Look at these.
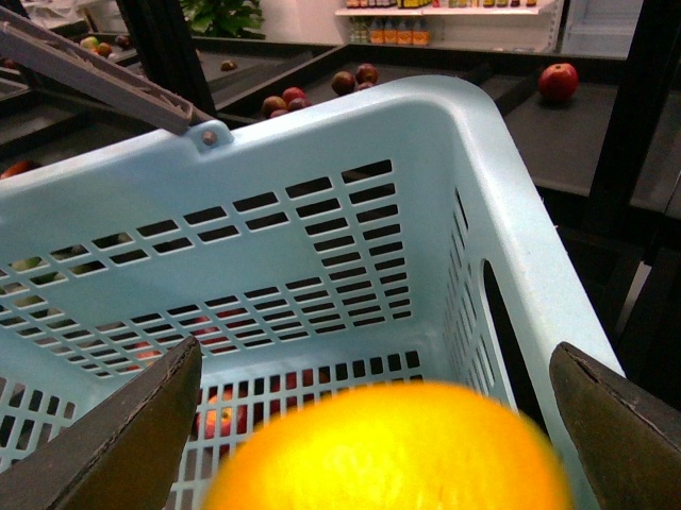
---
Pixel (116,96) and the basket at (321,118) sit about 3 in from each other.
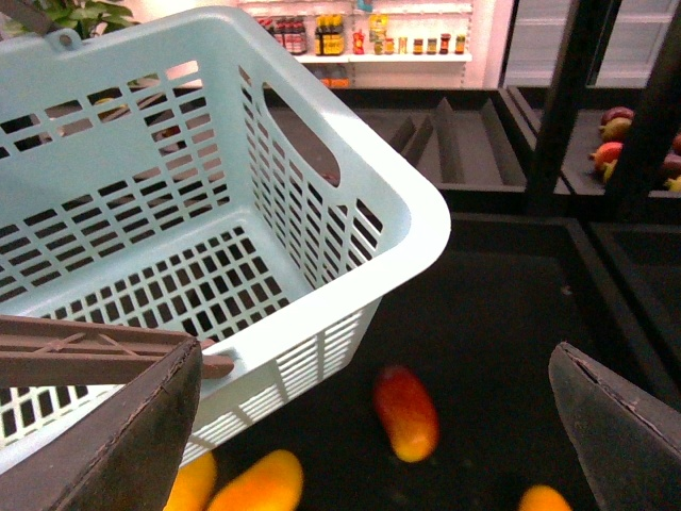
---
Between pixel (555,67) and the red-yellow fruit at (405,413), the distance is 22 in.
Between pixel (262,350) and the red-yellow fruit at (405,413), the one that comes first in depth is pixel (262,350).
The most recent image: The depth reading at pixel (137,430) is 3 in.
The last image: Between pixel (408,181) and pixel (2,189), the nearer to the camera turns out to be pixel (408,181).
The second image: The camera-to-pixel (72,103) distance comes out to 13 in.
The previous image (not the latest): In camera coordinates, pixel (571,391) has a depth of 4 in.
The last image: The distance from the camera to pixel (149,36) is 12 in.
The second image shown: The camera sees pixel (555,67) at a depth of 26 in.
